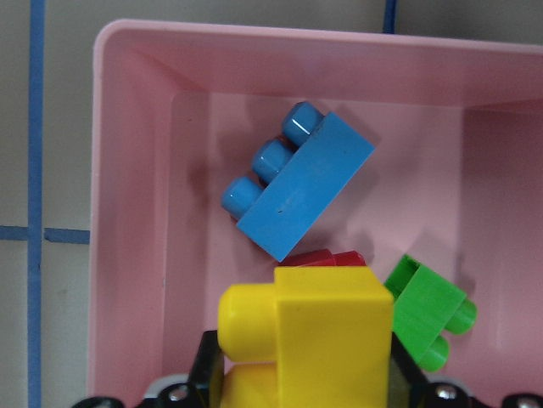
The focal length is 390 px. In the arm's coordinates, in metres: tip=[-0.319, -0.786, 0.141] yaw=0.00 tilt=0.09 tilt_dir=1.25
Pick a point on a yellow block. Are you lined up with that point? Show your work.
Yellow block: pixel (322, 331)
Where the gripper would land: (304, 346)
Error right in the picture ≈ 0.002 m
Error up in the picture ≈ 0.019 m
Picture right, in the arm's axes = (cos(yaw), sin(yaw)) = (cos(0.00), sin(0.00)) = (1.000, 0.000)
Picture up, in the arm's axes = (-sin(yaw), cos(yaw)) = (0.000, 1.000)
Move = error right × picture right + error up × picture up = 0.002 × (1.000, 0.000) + 0.019 × (0.000, 1.000) = (0.002, 0.019) m
Goal = tip + move = (-0.319, -0.786) + (0.002, 0.019) = (-0.317, -0.767) m
Length of the move = √(0.002² + 0.019²) = 0.019 m
Lined up (within 0.02 m)? 0.019 < 0.02, so yes
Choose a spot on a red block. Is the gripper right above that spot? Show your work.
Red block: pixel (327, 258)
Where the gripper would land: (304, 346)
Error right in the picture ≈ 0.025 m
Error up in the picture ≈ 0.019 m
Picture right, in the arm's axes = (cos(yaw), sin(yaw)) = (cos(0.00), sin(0.00)) = (1.000, 0.000)
Picture up, in the arm's axes = (-sin(yaw), cos(yaw)) = (0.000, 1.000)
Move = error right × picture right + error up × picture up = 0.025 × (1.000, 0.000) + 0.019 × (0.000, 1.000) = (0.025, 0.019) m
Goal = tip + move = (-0.319, -0.786) + (0.025, 0.019) = (-0.294, -0.767) m
Length of the move = √(0.025² + 0.019²) = 0.031 m
Lined up (within 0.02 m)? 0.031 ≥ 0.02, so no
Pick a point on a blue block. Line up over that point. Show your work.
Blue block: pixel (306, 192)
Where the gripper would land: (304, 346)
Error right in the picture ≈ 0.011 m
Error up in the picture ≈ 0.063 m
Picture right, in the arm's axes = (cos(yaw), sin(yaw)) = (cos(0.00), sin(0.00)) = (1.000, 0.000)
Picture up, in the arm's axes = (-sin(yaw), cos(yaw)) = (0.000, 1.000)
Move = error right × picture right + error up × picture up = 0.011 × (1.000, 0.000) + 0.063 × (0.000, 1.000) = (0.011, 0.063) m
Goal = tip + move = (-0.319, -0.786) + (0.011, 0.063) = (-0.308, -0.723) m
Length of the move = √(0.011² + 0.063²) = 0.064 m
Lined up already (within 0.02 m)? 0.064 ≥ 0.02, so no
